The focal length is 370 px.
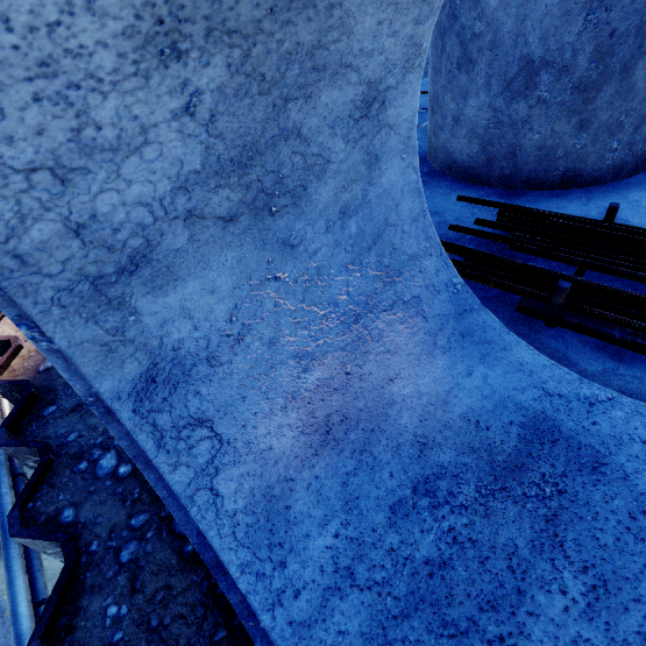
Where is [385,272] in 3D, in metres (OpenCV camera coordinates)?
(0.23, -0.18, 1.33)

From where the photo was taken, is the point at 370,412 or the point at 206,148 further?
the point at 370,412

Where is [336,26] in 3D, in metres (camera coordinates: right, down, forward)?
(0.03, -0.66, 0.81)

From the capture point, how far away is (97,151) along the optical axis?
0.67 metres

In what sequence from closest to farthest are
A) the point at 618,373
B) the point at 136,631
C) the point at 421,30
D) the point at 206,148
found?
1. the point at 206,148
2. the point at 421,30
3. the point at 136,631
4. the point at 618,373

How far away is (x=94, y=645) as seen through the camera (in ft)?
3.69

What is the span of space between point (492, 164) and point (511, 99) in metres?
0.41

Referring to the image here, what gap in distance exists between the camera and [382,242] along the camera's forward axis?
1.32m

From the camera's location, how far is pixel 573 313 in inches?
61.6

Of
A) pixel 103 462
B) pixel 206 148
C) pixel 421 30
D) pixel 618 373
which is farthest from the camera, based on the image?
pixel 103 462

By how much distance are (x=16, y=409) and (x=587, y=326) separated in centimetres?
260

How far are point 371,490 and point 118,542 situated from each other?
92 cm

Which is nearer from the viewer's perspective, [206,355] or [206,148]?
[206,148]

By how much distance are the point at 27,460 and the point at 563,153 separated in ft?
11.1

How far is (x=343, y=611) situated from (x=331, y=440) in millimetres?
413

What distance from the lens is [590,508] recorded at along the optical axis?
989 millimetres

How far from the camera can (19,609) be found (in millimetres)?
1343

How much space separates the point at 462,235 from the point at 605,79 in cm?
111

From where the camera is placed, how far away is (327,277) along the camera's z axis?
1.21 metres

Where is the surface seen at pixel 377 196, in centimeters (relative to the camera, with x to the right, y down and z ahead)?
(19, -43, 126)

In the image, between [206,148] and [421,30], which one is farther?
[421,30]

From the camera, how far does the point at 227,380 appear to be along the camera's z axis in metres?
1.07

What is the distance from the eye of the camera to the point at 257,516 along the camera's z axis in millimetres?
1034
